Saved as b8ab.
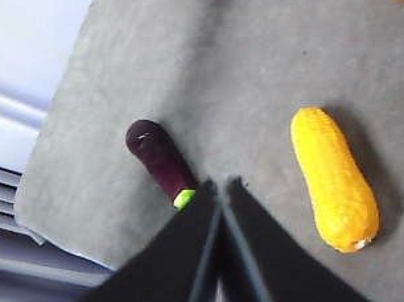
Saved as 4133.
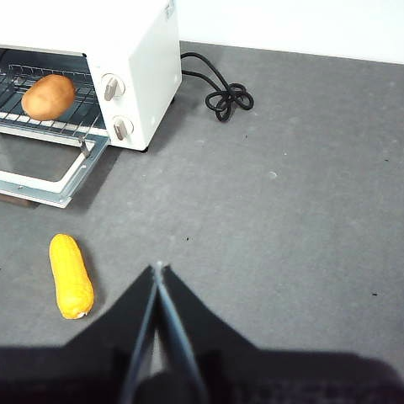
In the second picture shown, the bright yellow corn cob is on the left.
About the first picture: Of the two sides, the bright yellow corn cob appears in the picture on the right.
